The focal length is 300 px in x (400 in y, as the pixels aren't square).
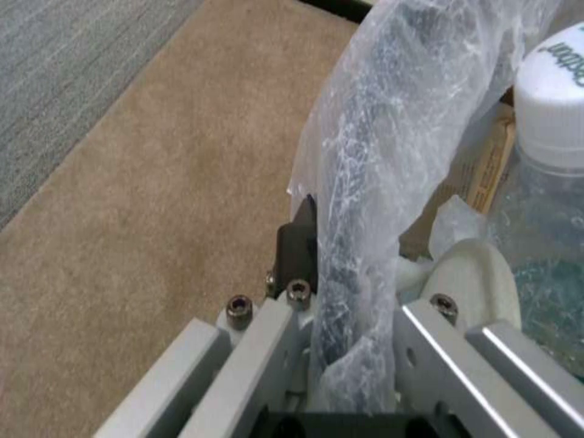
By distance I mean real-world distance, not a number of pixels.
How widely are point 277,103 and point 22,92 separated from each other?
1.557 ft

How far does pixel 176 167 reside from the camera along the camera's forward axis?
20.49 inches

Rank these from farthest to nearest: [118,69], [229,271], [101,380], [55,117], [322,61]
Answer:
[322,61]
[118,69]
[55,117]
[229,271]
[101,380]

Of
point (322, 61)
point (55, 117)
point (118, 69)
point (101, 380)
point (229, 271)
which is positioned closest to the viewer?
point (101, 380)

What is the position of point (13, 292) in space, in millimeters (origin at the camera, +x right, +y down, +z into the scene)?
(-365, 72, 388)

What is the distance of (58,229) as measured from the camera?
43.6 centimetres

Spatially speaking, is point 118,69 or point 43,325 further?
point 118,69

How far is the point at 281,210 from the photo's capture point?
0.514 metres

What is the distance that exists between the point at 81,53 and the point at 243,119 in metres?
0.359

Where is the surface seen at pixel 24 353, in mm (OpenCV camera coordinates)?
(-325, 123, 359)

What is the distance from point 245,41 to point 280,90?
0.153 meters

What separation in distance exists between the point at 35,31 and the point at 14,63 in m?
0.087

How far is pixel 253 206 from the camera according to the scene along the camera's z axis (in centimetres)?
50.9

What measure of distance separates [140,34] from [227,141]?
1.054 ft

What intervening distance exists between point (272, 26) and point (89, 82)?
1.421 feet

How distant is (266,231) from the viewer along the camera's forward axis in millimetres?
490

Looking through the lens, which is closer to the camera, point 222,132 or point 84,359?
point 84,359

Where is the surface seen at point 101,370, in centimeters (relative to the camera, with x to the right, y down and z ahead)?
(-23.5, 14.0, 36.3)

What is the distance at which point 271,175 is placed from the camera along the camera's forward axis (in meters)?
0.546

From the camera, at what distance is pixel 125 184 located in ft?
1.604

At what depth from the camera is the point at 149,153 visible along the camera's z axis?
20.70 inches

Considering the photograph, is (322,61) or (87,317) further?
(322,61)

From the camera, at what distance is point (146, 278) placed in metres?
0.424
